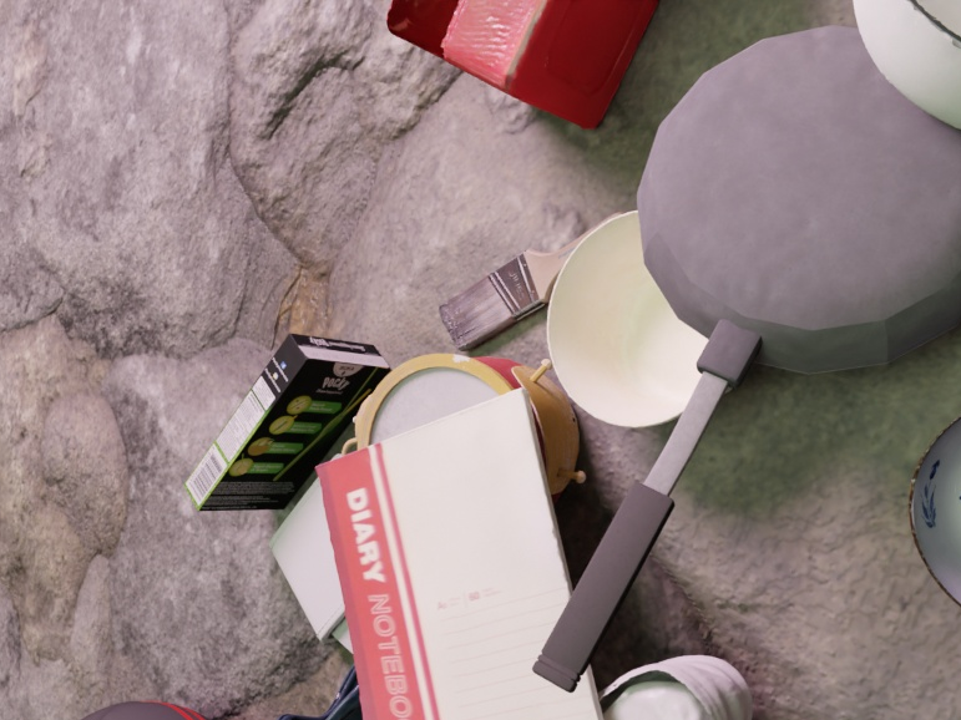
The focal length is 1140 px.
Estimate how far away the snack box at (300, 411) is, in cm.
80.2
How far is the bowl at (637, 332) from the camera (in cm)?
62.5
